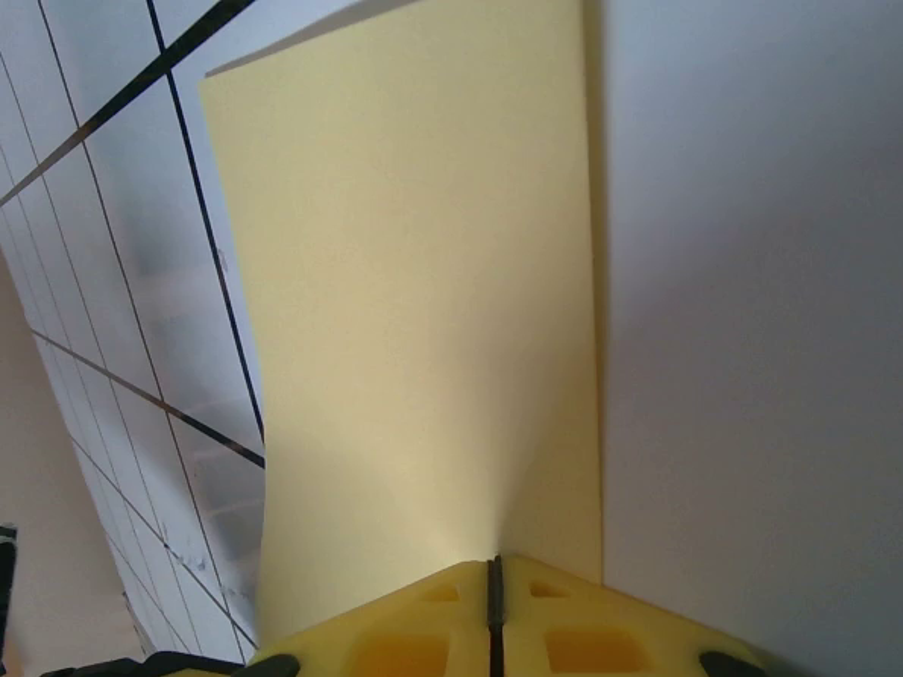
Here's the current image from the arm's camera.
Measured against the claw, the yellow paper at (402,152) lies left.
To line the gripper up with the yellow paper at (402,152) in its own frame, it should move 0.013 m left and 0.063 m up.
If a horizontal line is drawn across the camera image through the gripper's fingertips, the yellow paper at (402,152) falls above it.
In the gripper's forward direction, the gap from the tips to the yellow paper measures 0.017 m.
